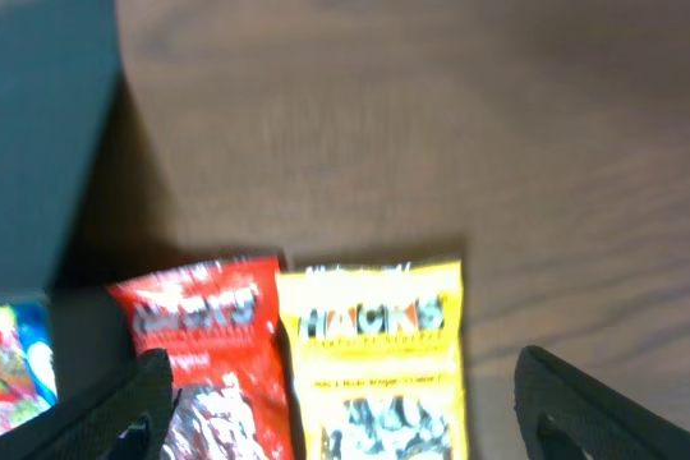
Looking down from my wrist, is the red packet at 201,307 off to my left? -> yes
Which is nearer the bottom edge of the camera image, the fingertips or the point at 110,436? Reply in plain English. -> The point at 110,436 is closer to the bottom edge than the fingertips.
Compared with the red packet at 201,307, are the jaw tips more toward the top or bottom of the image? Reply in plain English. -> The jaw tips are nearer the bottom of the image than the red packet at 201,307.
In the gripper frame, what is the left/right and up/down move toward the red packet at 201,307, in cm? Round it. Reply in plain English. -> In the gripper frame, pointing the fingers straight at the red packet at 201,307 calls for a shift of 9cm left and 9cm down.
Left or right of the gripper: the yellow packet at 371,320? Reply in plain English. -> In the photo, the yellow packet at 371,320 is found to the right of the gripper.
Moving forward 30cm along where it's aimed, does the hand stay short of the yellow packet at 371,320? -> no
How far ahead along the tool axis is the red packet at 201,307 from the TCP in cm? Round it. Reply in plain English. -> Ignoring sideways offset, the red packet at 201,307 is ahead of the fingertips along the gripper's axis by 16cm.
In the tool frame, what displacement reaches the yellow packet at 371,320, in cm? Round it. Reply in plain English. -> In the gripper's own frame, the offset from the fingertips to the yellow packet at 371,320 is 2cm right, 8cm down and 13cm forward.
